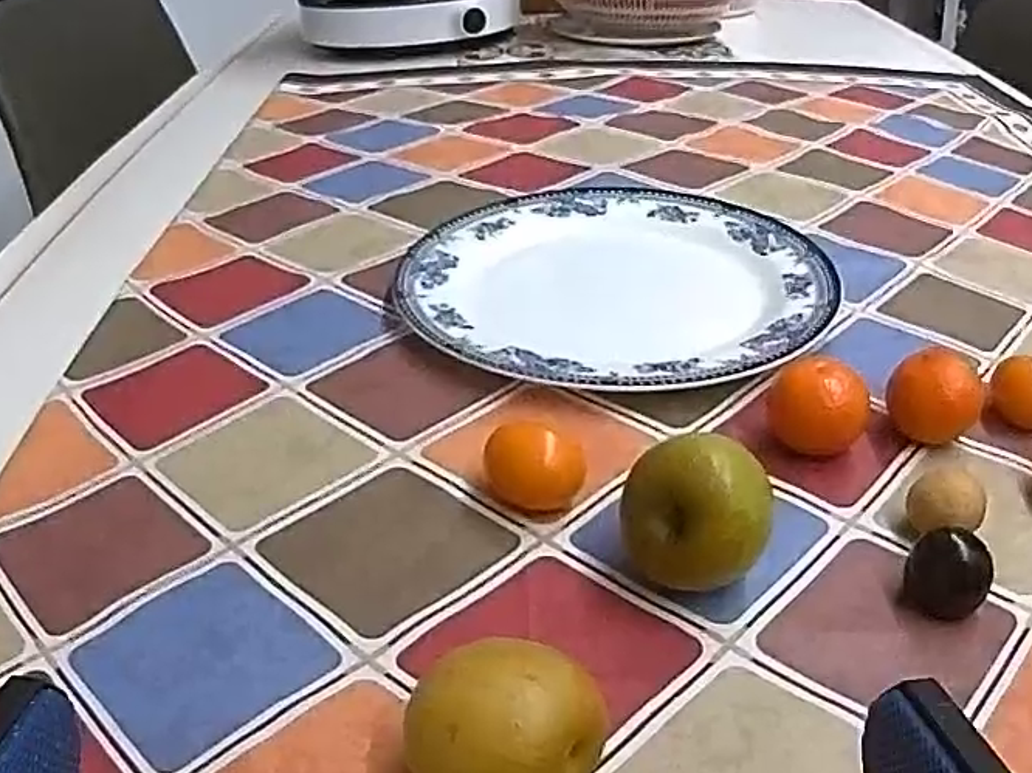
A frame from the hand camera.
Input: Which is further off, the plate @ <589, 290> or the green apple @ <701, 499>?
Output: That's the plate.
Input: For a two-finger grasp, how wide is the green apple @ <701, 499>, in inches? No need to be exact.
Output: Around 2 inches, I'd say.
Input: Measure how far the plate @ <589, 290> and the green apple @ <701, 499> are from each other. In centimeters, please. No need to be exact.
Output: Approximately 21 centimeters.
